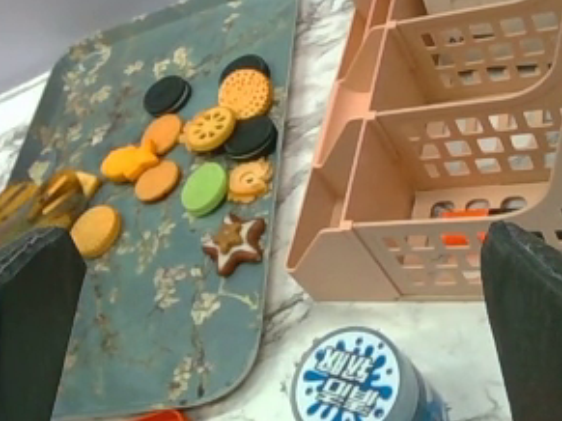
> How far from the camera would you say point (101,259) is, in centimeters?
Point (101,259) sits about 63.7cm away.
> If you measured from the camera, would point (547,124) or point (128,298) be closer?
Point (547,124) sits closer.
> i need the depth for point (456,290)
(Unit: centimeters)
Maybe 45.7cm.
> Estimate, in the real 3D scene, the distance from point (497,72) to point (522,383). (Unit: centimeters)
Around 43.2cm, point to point.
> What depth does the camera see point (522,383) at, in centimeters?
It's about 12.3cm away.
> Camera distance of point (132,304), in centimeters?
Close to 59.3cm.
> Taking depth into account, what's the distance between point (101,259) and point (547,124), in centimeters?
37.7cm
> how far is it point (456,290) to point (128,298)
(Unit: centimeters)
Roughly 26.4cm in a straight line.
